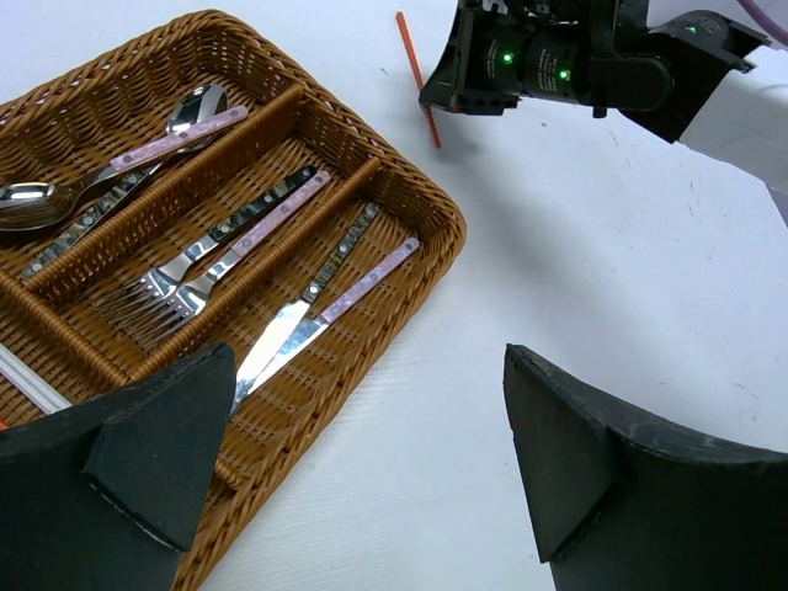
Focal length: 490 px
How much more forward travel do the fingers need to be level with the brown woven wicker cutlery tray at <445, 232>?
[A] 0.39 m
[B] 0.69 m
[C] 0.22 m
C
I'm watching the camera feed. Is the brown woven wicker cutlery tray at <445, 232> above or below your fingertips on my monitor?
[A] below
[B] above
B
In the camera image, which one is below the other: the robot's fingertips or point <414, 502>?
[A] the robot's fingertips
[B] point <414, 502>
B
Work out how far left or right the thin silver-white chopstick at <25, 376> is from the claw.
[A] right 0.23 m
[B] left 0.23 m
B
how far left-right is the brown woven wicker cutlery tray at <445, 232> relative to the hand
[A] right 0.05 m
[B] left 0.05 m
A
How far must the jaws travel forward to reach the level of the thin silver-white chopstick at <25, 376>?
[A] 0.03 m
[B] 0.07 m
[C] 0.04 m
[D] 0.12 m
B
